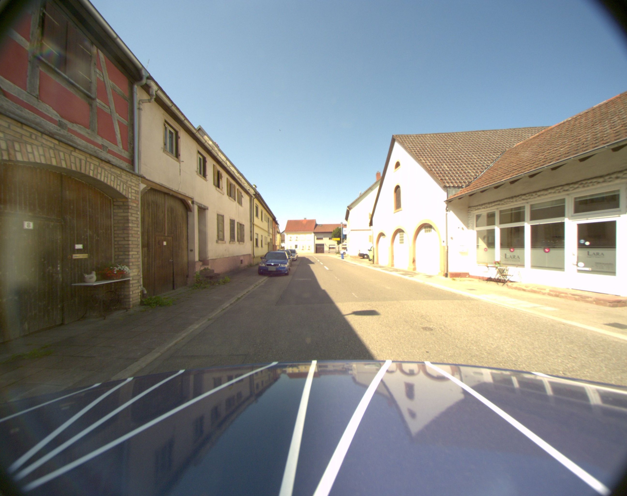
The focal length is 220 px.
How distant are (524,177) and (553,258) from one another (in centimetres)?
288

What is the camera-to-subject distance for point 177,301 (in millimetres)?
6981

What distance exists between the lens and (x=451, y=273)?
36.0 feet

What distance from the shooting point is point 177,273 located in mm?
8185

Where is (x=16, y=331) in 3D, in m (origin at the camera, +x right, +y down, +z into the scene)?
(-4.75, 1.28, 3.50)

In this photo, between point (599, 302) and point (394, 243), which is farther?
point (394, 243)

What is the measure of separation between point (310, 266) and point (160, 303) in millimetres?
14765

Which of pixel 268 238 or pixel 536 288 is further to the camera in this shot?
pixel 268 238

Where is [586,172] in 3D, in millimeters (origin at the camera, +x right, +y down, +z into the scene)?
(7976, -2276, 6457)

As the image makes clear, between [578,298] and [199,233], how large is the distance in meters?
13.5

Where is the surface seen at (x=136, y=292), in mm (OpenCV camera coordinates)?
(-4581, 1082, 5668)

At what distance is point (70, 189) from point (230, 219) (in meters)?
9.57

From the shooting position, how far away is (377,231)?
2065 centimetres

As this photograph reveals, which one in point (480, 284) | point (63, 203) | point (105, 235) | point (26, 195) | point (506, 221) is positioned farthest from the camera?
point (506, 221)

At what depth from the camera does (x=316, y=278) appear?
1243 centimetres

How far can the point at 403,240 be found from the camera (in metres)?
16.4

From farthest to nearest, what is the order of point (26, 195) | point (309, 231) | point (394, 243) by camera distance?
point (309, 231)
point (394, 243)
point (26, 195)

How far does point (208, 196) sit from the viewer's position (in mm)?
10489

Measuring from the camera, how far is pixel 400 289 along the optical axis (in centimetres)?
890

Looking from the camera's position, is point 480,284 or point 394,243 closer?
point 480,284

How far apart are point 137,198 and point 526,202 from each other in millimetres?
12811

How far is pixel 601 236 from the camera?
10.1 meters

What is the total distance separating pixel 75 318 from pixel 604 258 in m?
13.0
